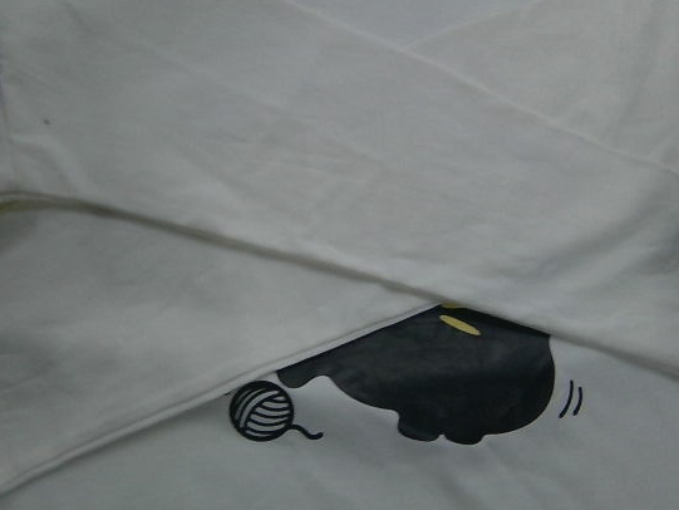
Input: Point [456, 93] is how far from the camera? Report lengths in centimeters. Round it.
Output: 35 centimeters
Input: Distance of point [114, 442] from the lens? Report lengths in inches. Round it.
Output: 10 inches
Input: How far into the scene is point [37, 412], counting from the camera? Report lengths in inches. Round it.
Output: 10 inches
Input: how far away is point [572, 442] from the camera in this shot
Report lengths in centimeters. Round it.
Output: 31 centimeters
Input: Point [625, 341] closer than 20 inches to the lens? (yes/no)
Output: yes
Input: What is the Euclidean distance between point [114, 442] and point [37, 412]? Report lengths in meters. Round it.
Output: 0.04 meters
